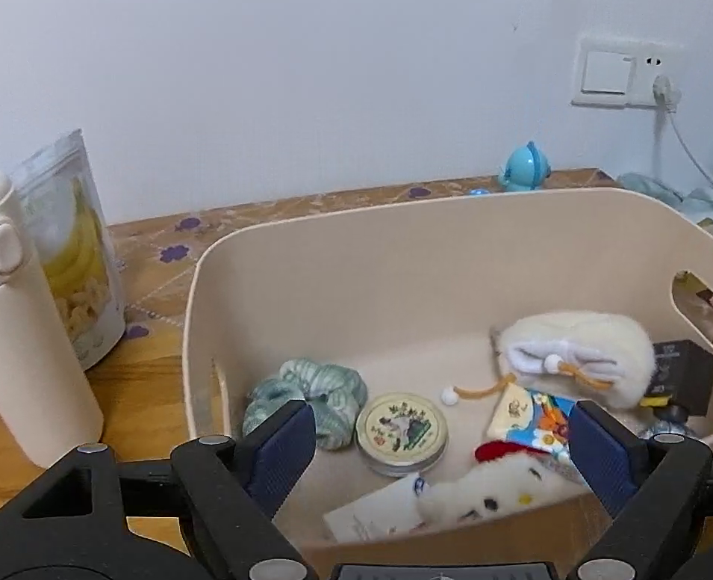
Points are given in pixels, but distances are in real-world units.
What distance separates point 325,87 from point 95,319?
31.8 cm

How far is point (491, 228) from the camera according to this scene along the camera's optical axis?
1.125 feet

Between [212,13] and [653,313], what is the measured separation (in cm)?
46.1

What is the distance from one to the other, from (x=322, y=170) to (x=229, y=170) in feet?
0.332

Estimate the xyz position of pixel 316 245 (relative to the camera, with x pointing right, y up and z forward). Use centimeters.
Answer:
(-2.3, 2.5, 32.2)

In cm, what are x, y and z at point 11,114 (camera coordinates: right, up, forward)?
(-35.8, 17.1, 46.9)

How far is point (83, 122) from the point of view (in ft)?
1.633

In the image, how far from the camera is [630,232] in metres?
0.346

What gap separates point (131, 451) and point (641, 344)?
1.059 ft

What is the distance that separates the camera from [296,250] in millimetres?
320

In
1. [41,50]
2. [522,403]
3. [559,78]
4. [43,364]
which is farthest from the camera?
[559,78]

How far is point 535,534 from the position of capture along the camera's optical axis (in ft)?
0.554

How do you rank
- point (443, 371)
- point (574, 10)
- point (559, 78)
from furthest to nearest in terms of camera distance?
point (559, 78)
point (574, 10)
point (443, 371)

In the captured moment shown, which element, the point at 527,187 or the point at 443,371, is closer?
the point at 443,371

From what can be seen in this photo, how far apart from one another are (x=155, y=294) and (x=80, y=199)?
0.115m

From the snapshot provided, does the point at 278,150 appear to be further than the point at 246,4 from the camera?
Yes

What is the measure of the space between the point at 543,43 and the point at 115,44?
0.457m

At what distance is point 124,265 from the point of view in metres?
0.499

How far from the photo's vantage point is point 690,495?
71mm

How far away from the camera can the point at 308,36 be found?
20.00 inches

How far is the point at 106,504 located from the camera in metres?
0.077

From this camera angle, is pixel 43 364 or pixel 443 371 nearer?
pixel 43 364

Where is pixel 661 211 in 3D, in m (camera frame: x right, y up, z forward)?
(0.199, 0.052, 0.325)
